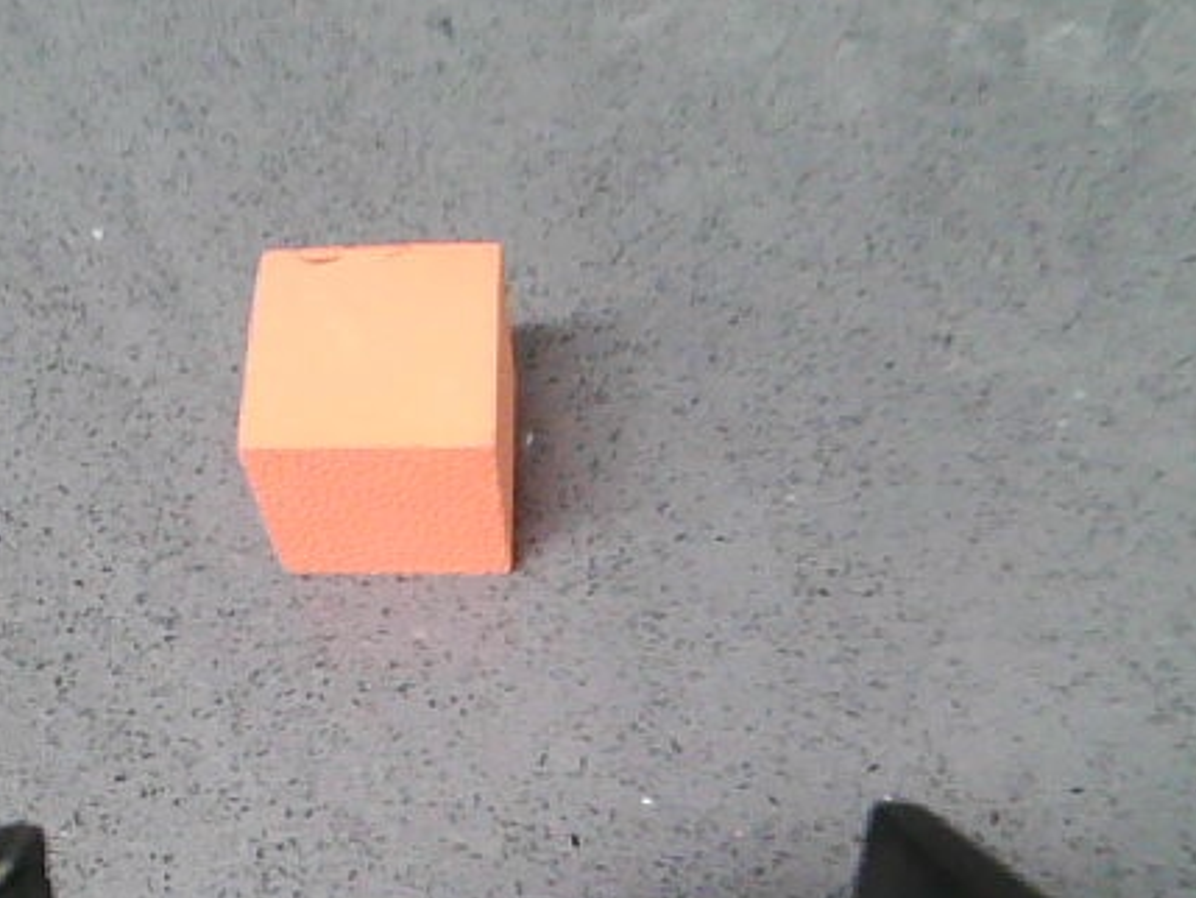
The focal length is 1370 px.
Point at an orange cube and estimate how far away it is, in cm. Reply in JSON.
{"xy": [377, 422], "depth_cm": 31.1}
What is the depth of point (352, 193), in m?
0.432
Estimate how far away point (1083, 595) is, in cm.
33.9
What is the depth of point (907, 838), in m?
0.106
